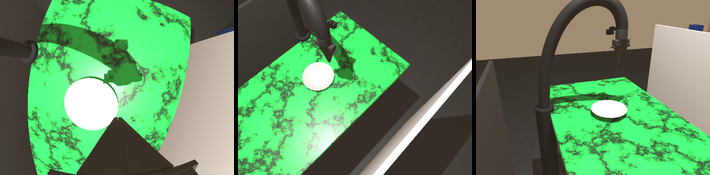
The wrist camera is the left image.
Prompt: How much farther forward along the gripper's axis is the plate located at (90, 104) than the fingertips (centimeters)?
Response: 18.3

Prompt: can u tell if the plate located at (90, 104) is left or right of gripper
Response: left

